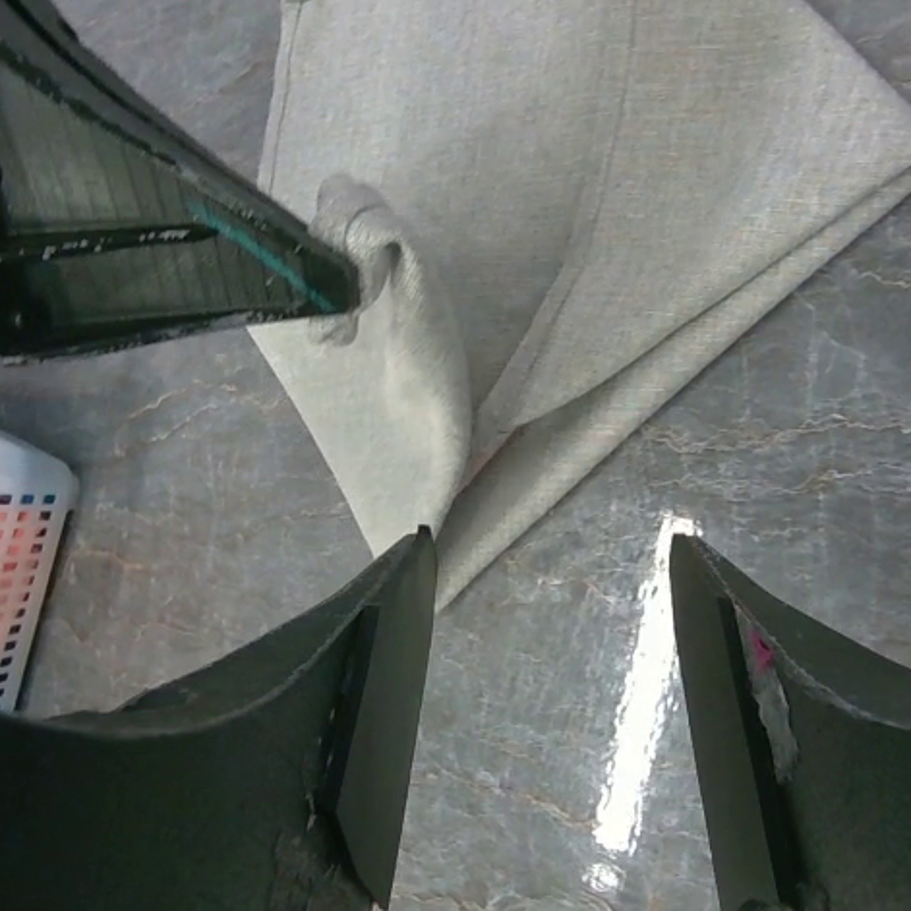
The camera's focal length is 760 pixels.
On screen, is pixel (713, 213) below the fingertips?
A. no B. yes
A
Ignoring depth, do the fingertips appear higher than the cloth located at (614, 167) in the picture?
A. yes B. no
B
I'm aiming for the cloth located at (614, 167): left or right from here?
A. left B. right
B
